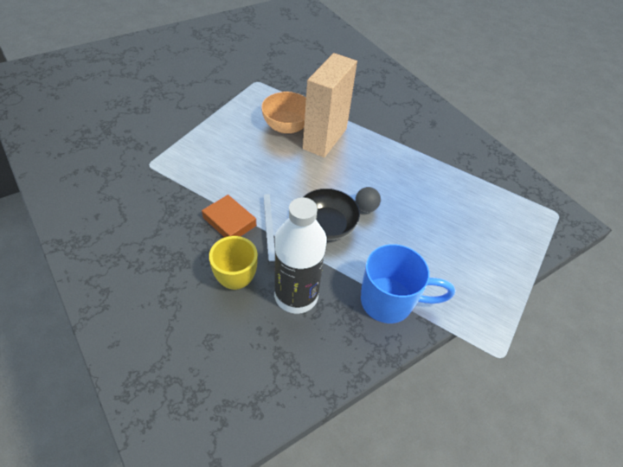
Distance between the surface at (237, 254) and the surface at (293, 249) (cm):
15.1
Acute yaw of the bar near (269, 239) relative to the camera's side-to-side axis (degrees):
83
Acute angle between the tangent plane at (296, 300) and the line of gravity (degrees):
0
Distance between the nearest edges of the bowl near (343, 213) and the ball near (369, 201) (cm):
0.5
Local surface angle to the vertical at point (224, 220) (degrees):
90
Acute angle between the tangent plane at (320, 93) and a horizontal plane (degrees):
90
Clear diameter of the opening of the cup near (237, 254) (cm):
5.4
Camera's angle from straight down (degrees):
39
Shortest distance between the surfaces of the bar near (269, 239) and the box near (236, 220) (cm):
1.3
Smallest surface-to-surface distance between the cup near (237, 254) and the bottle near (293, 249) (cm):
2.7
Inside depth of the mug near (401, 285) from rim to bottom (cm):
7.1
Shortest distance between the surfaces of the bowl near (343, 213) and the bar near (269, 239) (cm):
3.8
